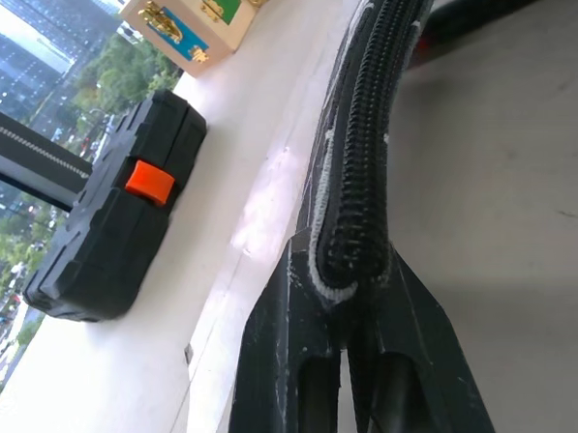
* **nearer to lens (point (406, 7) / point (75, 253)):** point (406, 7)
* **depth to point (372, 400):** 6 cm
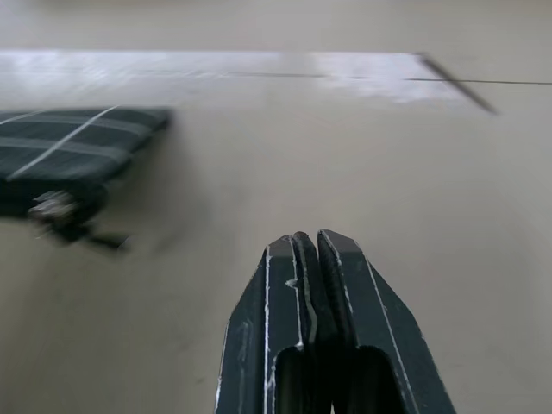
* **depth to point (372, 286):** 7 cm
